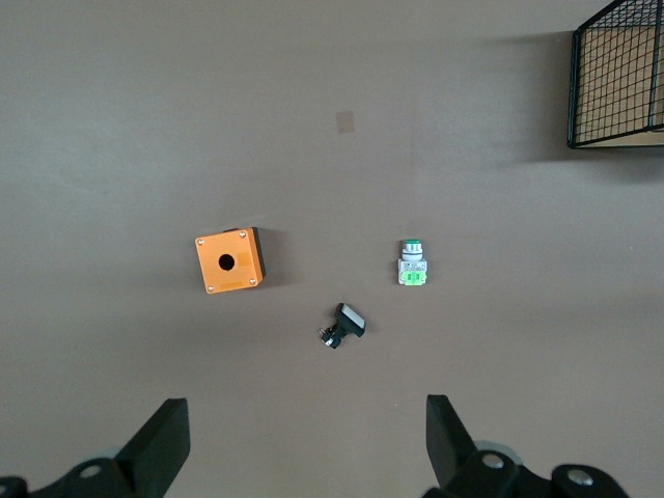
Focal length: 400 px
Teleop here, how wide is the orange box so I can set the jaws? 0.081 metres
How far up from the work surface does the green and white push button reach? 0.024 metres
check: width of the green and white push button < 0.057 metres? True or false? true
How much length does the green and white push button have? 0.065 metres
